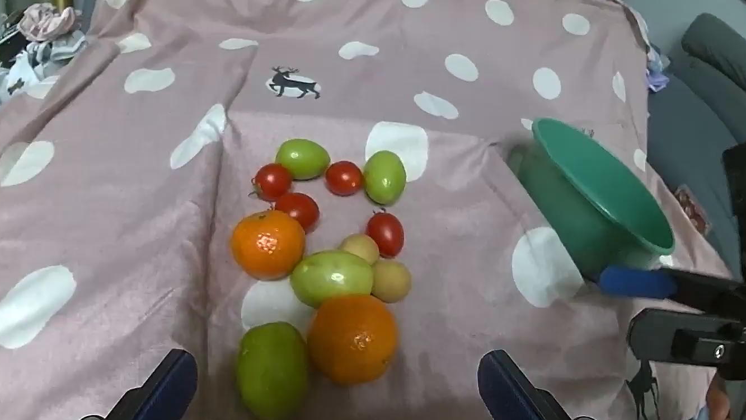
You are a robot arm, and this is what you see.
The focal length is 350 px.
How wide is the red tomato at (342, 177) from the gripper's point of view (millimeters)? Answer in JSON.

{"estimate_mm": 30}

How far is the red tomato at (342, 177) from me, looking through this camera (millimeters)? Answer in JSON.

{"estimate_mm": 265}

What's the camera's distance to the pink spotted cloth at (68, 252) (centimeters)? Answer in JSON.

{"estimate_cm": 19}

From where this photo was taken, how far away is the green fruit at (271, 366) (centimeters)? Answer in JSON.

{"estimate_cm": 14}

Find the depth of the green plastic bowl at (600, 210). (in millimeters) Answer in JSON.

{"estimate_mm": 212}

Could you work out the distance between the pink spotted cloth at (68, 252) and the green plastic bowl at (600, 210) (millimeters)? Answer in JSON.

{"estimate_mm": 394}

